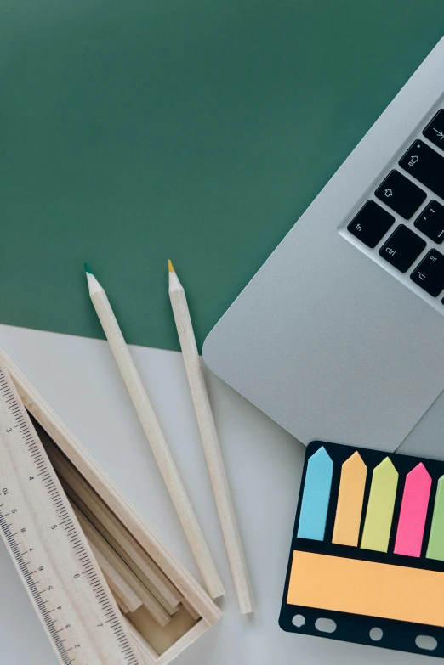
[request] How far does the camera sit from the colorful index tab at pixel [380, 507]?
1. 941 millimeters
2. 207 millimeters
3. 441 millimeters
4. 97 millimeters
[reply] 3. 441 millimeters
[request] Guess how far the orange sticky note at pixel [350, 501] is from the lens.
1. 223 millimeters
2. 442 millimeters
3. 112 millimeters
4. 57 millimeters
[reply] 2. 442 millimeters
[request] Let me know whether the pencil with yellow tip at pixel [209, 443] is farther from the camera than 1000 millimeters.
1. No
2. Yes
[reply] 1. No
